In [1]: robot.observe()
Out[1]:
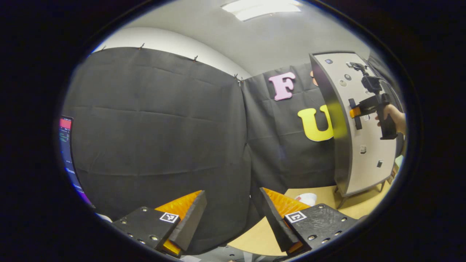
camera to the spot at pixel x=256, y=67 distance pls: 2.606 meters
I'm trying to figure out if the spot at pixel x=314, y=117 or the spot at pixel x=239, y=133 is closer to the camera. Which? the spot at pixel x=314, y=117
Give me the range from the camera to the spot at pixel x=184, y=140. 0.679 meters
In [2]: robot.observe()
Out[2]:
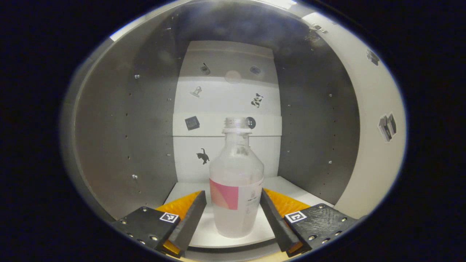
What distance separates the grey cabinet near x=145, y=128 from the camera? 0.170 meters
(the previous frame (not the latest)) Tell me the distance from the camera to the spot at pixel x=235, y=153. 1.001 meters
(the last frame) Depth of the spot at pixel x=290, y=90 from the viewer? 0.336 meters
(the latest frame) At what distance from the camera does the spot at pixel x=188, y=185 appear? 0.318 meters
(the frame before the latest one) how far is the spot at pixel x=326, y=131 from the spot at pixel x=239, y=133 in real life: 0.808 meters
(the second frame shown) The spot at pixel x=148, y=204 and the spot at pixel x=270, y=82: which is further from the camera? the spot at pixel x=270, y=82
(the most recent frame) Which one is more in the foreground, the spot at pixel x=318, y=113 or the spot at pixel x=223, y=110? the spot at pixel x=318, y=113
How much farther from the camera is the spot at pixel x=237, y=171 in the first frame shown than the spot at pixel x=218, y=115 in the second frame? 0.585 meters
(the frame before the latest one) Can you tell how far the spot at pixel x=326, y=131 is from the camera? 0.725 meters
